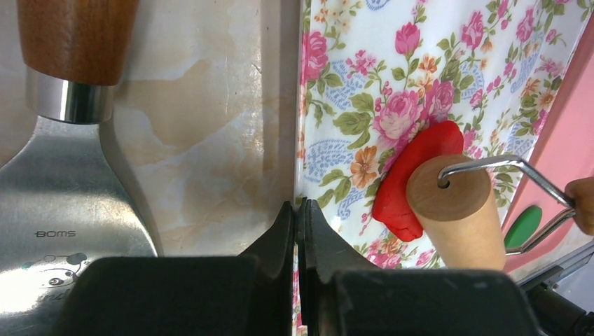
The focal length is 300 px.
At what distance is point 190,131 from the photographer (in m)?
0.113

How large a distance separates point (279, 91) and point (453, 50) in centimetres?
10.3

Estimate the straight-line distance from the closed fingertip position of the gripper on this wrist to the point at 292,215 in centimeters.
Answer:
2.7

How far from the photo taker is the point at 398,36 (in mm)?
138

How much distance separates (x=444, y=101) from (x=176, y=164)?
0.148m

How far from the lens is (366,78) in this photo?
140mm

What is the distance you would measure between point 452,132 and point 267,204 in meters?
0.116

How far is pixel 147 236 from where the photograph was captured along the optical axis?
11.7cm

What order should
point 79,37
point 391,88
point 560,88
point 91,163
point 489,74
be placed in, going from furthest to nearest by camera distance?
point 560,88
point 489,74
point 391,88
point 91,163
point 79,37

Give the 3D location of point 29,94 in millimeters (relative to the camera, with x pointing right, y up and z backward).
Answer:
(-68, 18, -74)

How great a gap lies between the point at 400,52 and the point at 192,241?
0.423 ft

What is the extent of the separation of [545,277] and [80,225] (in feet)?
2.083

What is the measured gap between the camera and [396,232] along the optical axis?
19.3 centimetres

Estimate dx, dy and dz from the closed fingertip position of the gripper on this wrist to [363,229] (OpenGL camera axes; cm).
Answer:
(3.8, -1.8, -3.7)

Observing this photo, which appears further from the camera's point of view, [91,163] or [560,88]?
[560,88]

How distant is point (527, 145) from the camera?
0.242 metres

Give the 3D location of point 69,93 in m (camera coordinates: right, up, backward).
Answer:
(-0.058, 0.019, -0.074)

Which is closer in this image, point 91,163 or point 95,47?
point 95,47

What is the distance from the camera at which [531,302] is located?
17.94 inches

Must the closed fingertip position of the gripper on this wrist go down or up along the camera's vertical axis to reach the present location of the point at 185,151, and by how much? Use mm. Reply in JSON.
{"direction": "up", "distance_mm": 26}

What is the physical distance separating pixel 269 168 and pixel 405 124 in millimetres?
80

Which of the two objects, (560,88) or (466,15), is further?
(560,88)

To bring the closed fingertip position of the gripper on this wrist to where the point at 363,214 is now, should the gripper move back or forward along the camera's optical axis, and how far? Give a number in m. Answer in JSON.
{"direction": "forward", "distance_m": 0.031}

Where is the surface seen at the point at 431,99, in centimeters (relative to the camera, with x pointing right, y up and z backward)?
(7.2, 3.8, -16.8)

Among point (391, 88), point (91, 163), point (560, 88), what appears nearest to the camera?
point (91, 163)

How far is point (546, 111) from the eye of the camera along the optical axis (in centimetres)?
23.5

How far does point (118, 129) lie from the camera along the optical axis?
0.328 feet
